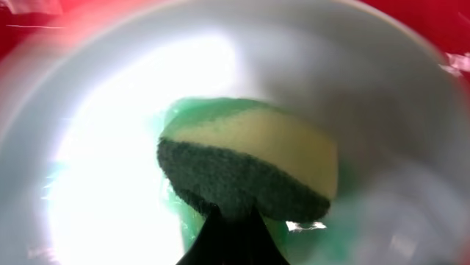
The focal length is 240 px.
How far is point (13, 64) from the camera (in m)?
0.077
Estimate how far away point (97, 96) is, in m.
0.081
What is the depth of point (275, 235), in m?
0.105
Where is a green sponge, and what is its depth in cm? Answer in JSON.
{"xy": [247, 159], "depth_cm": 8.6}
